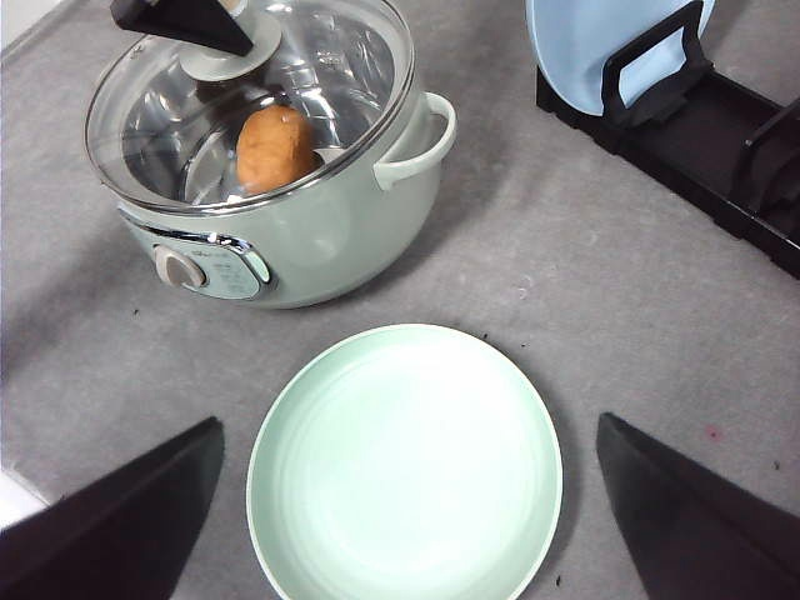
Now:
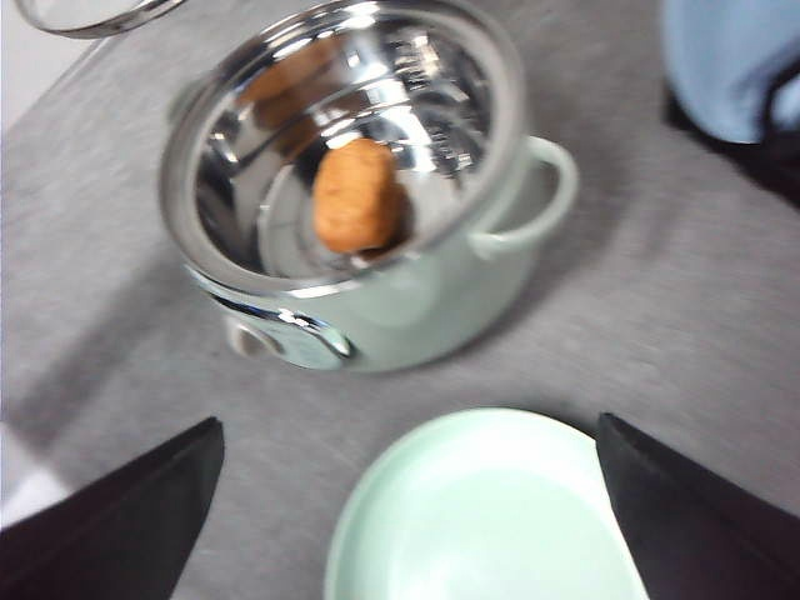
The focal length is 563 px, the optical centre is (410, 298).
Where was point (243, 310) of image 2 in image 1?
[170, 235]
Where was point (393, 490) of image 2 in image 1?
[309, 402]
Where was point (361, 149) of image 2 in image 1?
[280, 112]
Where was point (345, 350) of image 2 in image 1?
[265, 276]
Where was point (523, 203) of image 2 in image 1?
[417, 144]
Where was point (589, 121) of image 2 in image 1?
[475, 107]
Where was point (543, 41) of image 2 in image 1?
[437, 45]
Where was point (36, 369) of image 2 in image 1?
out of view
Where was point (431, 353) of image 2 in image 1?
[342, 282]
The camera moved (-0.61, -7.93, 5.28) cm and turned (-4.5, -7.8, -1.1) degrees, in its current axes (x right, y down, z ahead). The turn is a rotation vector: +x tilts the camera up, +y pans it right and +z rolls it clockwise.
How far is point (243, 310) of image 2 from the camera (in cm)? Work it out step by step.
In image 1: (170, 235)
Lens distortion: small
Corrected for the turn = (170, 235) rotated by (4.5, 7.8, 1.1) degrees = (255, 190)
Parallax in y = 190 - 310 = -120 px
Pixels from centre = 190 - 298 = -108 px
Depth = (focal length * move down - pixels from centre * move ahead) / parallax = (563 * (-7.93) - (-108) * 5.28) / (-120) = (-4464.59 - (-570.24)) / (-120) = -3894.35 / (-120) = 32.5 cm
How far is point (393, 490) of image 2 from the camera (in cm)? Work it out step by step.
In image 1: (309, 402)
Lens distortion: small
Corrected for the turn = (309, 402) rotated by (4.5, 7.8, 1.1) degrees = (386, 354)
Parallax in y = 354 - 490 = -136 px
Pixels from centre = 354 - 298 = 56 px
Depth = (focal length * move down - pixels from centre * move ahead) / parallax = (563 * (-7.93) - 56 * 5.28) / (-136) = (-4464.59 - 295.68) / (-136) = -4760.27 / (-136) = 35.0 cm
